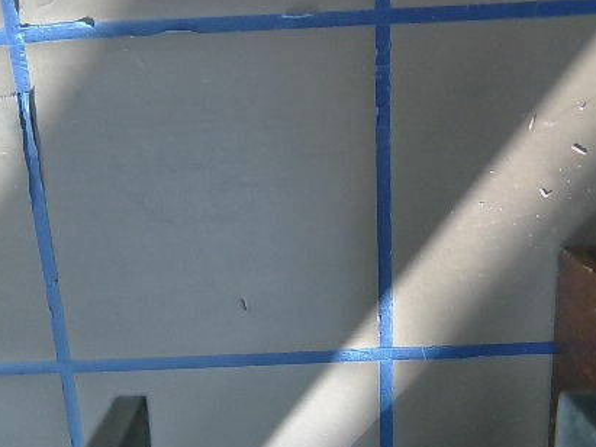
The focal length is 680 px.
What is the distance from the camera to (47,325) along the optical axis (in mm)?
491

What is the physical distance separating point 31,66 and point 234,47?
133mm

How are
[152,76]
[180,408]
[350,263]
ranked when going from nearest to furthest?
[152,76]
[350,263]
[180,408]

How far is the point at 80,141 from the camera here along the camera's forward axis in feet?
1.49

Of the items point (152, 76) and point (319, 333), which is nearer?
point (152, 76)

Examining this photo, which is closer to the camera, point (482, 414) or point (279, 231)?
point (279, 231)

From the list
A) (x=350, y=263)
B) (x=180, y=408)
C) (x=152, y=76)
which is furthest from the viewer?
(x=180, y=408)

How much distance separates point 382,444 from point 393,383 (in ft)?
0.17

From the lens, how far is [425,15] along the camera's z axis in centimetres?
43.1

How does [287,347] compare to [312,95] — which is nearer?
[312,95]

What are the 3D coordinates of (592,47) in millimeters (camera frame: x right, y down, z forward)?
(189, -113, 434)

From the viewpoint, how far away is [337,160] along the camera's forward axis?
1.496 ft

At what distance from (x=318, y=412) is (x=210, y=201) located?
0.588 ft

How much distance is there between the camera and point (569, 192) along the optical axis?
0.46m

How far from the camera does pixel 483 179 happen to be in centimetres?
45.8

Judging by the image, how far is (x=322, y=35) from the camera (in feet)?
1.43

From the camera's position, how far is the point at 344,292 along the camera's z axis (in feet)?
1.58

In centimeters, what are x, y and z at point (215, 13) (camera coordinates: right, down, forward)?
(-5.2, -13.3, 43.3)

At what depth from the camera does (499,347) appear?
491 mm

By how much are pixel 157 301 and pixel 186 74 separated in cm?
16.0

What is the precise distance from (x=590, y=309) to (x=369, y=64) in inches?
8.30

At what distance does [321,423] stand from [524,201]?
8.67 inches

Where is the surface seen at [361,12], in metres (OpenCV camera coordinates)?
(0.040, -0.134, 0.431)
